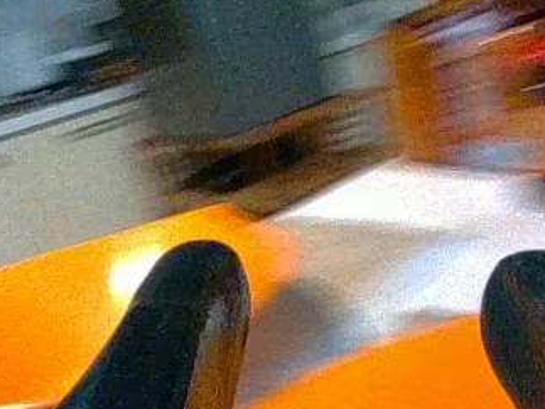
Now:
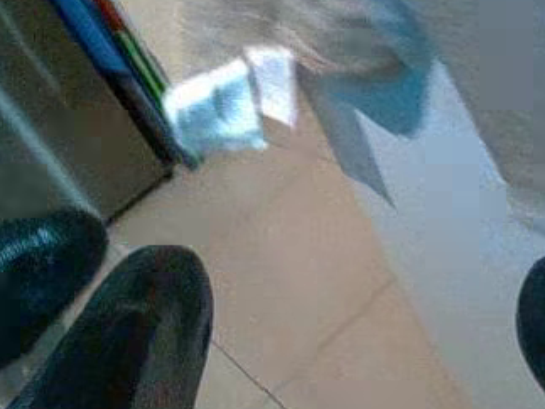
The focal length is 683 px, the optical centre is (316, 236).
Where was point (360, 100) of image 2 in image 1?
out of view
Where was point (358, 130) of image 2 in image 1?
out of view
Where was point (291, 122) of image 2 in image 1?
out of view
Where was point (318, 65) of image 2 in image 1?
out of view
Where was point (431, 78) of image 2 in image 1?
out of view
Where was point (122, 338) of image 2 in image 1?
on the gripper
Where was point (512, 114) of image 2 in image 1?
out of view
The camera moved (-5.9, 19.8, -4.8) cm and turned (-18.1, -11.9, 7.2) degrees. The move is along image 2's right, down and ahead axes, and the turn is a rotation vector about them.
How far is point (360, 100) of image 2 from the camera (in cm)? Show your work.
Same point in image 1: out of view, so can't triangulate
Estimated depth ~ 46.2 cm
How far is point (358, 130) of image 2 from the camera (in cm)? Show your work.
Same point in image 1: out of view, so can't triangulate
Estimated depth ~ 49.5 cm
